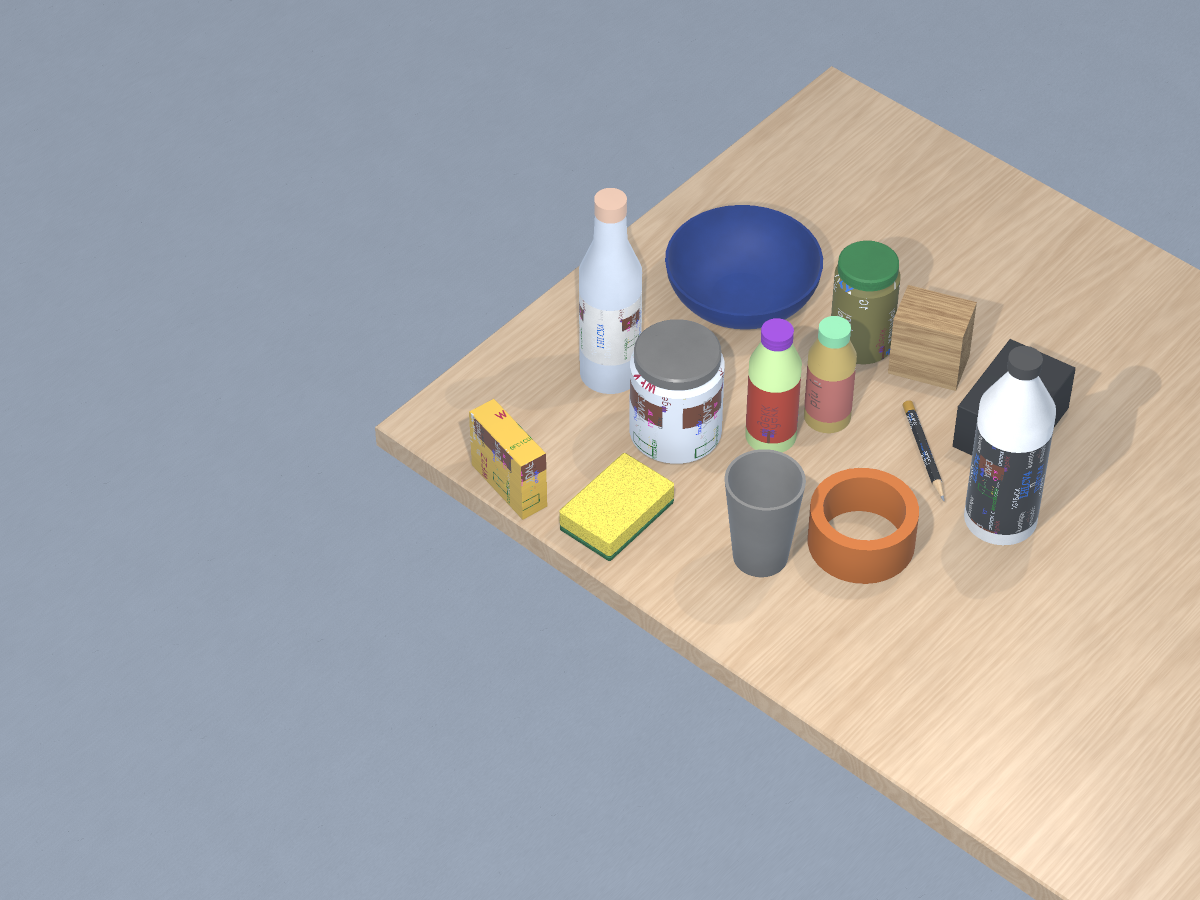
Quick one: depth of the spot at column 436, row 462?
about 2.7m
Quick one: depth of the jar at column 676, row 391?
about 2.7m
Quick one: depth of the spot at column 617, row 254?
about 2.7m
